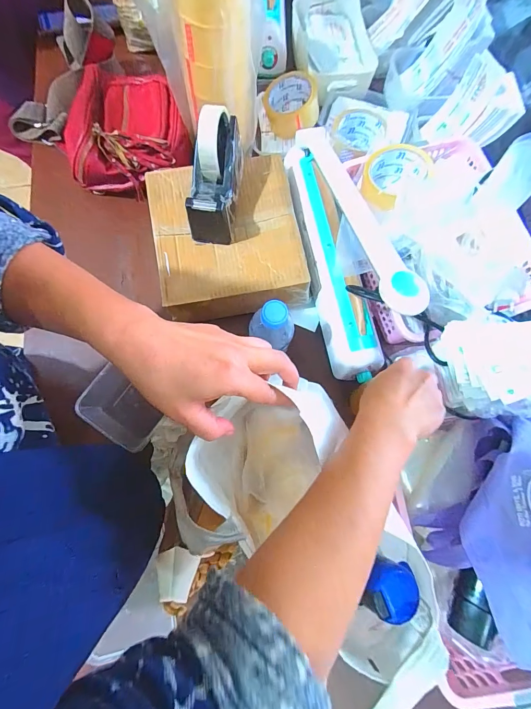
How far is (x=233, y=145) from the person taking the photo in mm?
435

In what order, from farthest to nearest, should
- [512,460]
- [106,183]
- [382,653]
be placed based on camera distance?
1. [106,183]
2. [512,460]
3. [382,653]

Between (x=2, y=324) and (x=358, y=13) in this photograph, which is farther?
(x=358, y=13)

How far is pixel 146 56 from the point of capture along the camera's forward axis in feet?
2.161

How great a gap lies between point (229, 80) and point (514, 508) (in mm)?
651

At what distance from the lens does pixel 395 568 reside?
0.259 meters

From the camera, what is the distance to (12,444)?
0.219 m

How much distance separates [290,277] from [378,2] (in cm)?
63.8

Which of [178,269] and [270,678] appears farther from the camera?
[178,269]

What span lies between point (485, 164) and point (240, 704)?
703mm

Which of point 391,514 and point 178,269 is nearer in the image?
point 391,514

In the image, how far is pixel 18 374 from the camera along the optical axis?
247 mm

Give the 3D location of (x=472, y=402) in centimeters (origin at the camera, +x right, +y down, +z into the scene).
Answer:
(25.3, 5.9, 38.8)

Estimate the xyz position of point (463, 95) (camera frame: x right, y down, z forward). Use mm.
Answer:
(341, -445, 547)

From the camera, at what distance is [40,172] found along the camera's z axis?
0.585m

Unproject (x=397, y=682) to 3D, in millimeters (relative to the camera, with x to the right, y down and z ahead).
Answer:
(94, 234, 227)

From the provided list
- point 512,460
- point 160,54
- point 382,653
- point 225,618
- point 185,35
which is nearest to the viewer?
point 225,618

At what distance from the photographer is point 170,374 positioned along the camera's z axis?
22.0 centimetres

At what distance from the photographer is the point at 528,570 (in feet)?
1.150

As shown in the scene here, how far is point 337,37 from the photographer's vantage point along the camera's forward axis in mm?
679

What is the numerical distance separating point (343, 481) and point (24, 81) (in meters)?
1.000

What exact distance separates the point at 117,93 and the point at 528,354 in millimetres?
740

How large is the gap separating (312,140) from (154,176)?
10.22 inches
